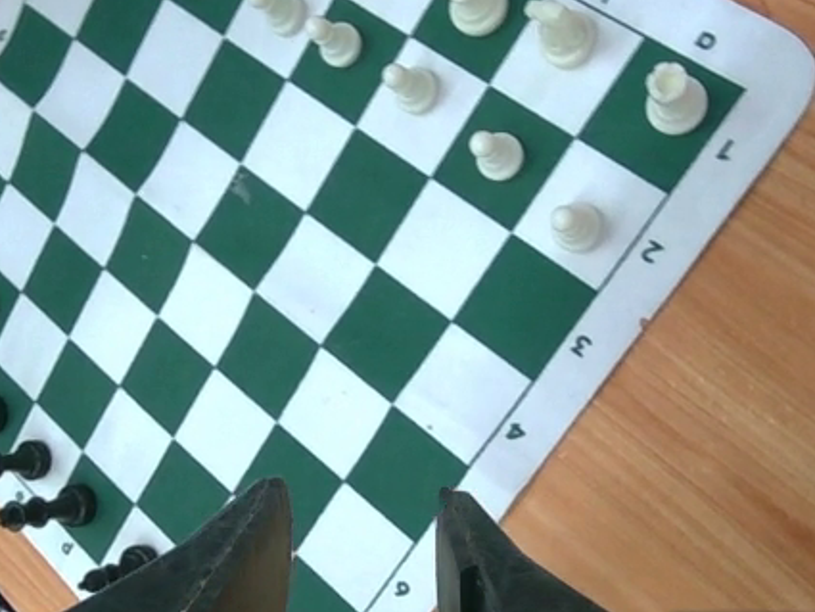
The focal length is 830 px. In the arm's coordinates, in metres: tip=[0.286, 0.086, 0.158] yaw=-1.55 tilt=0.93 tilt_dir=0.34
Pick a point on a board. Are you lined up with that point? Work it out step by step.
Board: at (302, 311)
Going straight down, the gripper lands at: (545, 452)
Offset right in the image ≈ -0.095 m
Offset up in the image ≈ 0.052 m
Image right, in the arm's axes = (cos(yaw), sin(yaw)) = (cos(-1.55), sin(-1.55)) = (0.021, -1.000)
Image up, in the arm's axes = (-sin(yaw), cos(yaw)) = (1.000, 0.021)
Move = offset right × image right + offset up × image up = -0.095 × (0.021, -1.000) + 0.052 × (1.000, 0.021) = (0.050, 0.096) m
Target = tip + move = (0.286, 0.086) + (0.050, 0.096) = (0.336, 0.182) m
Distance to move = √(0.050² + 0.096²) = 0.108 m
Lined up (within 0.02 m)? 0.108 ≥ 0.02, so no
